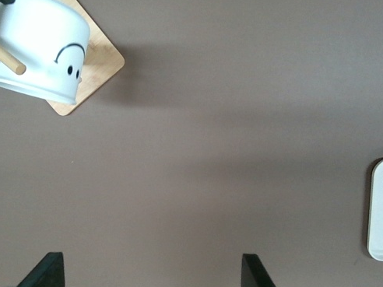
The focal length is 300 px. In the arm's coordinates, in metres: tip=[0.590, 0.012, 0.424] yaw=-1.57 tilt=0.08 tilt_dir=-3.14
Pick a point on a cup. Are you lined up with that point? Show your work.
Cup: at (37, 43)
Spot straight below the gripper: (166, 152)
Offset right in the picture ≈ -0.107 m
Offset up in the picture ≈ 0.147 m
Picture right, in the arm's axes = (cos(yaw), sin(yaw)) = (cos(-1.57), sin(-1.57)) = (0.001, -1.000)
Picture up, in the arm's axes = (-sin(yaw), cos(yaw)) = (1.000, 0.001)
Move = offset right * picture right + offset up * picture up = -0.107 * (0.001, -1.000) + 0.147 * (1.000, 0.001) = (0.147, 0.107) m
Target = tip + move = (0.590, 0.012) + (0.147, 0.107) = (0.737, 0.119) m
Length of the move = sqrt(0.147^2 + 0.107^2) = 0.182 m
Lined up (within 0.02 m)? 0.182 >= 0.02, so no
